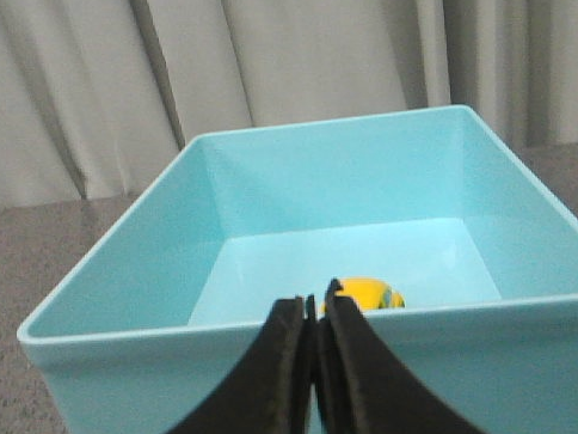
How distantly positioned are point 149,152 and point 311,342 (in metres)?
0.619

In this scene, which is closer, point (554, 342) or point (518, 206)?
point (554, 342)

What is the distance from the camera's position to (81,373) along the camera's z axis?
23.9 centimetres

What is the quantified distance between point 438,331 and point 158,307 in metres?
0.209

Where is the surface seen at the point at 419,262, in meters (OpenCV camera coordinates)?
(0.102, 0.035, 0.456)

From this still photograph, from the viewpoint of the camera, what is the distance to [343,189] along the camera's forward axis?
1.707ft

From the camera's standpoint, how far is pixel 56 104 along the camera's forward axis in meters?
0.696

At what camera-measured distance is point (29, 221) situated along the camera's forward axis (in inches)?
27.23

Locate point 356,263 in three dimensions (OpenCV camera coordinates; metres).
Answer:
(0.054, 0.037, 0.470)

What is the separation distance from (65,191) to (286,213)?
0.340 meters

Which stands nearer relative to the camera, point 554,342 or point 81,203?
point 554,342

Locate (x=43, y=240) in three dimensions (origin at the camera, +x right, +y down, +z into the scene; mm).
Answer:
(-256, 25, 628)

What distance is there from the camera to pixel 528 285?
332 mm

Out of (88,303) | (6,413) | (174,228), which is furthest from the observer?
(174,228)

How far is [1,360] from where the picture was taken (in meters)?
0.425

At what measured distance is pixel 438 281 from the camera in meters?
0.425

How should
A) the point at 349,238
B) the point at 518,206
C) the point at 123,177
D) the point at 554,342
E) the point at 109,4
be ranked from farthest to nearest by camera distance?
the point at 123,177
the point at 109,4
the point at 349,238
the point at 518,206
the point at 554,342

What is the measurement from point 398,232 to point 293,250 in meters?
0.094

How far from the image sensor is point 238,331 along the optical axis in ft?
0.734

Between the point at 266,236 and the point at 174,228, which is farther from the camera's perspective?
the point at 266,236

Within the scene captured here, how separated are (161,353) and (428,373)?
0.103 metres

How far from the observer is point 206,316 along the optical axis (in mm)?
431

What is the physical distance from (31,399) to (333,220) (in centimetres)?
27.7
